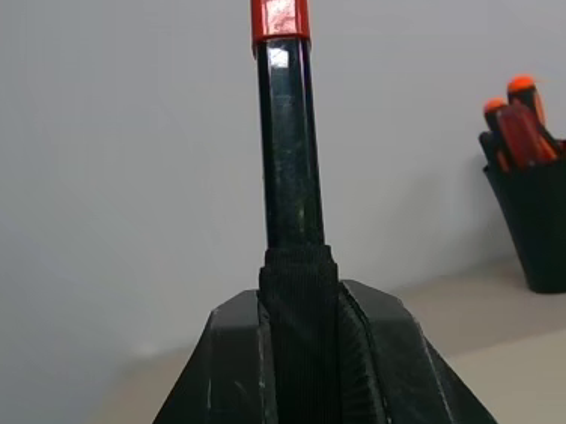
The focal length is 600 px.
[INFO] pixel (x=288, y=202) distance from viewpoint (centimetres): 9.9
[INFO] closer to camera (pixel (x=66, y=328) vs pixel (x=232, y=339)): pixel (x=232, y=339)
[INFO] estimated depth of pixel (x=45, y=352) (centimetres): 76.4
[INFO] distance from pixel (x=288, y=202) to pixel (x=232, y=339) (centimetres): 2.9
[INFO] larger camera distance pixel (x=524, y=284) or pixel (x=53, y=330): pixel (x=53, y=330)
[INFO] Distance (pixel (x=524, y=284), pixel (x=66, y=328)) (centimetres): 54.8
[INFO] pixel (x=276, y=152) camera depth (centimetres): 10.2
